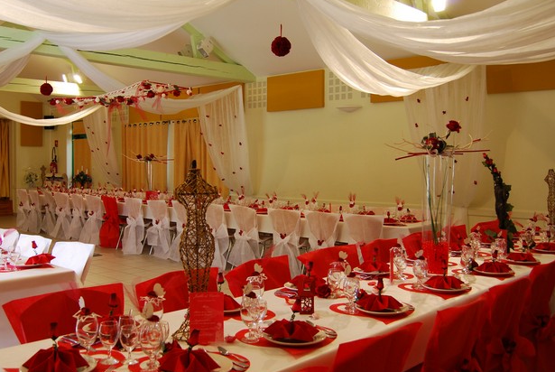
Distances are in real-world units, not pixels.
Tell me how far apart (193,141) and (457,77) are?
278 inches

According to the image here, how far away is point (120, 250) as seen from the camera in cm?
930

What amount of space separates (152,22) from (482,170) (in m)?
5.44

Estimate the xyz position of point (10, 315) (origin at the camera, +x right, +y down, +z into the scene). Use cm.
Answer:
(-132, 64, 267)

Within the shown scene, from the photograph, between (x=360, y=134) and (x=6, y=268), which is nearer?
(x=6, y=268)

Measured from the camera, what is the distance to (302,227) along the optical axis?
6.95 metres

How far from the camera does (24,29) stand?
859 centimetres

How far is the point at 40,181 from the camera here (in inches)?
633

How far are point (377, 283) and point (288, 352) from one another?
1166mm

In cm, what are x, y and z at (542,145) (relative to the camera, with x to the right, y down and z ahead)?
(337, -51, 719)

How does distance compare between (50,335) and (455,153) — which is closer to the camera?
(50,335)

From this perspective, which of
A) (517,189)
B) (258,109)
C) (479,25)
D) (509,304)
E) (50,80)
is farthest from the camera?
(50,80)

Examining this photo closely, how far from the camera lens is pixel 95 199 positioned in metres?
9.60

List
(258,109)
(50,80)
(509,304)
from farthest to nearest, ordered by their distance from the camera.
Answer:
1. (50,80)
2. (258,109)
3. (509,304)

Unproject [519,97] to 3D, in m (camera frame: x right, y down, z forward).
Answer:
(3.16, -1.15, 7.35)

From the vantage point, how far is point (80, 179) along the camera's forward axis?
1440cm

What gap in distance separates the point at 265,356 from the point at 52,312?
1.16 meters

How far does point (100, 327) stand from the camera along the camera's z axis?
2.15 meters

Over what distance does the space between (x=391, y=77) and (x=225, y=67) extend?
18.4ft

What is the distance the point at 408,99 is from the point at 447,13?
1215 mm

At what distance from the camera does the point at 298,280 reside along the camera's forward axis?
3.24m

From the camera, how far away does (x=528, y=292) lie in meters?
3.26

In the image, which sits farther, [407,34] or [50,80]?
[50,80]
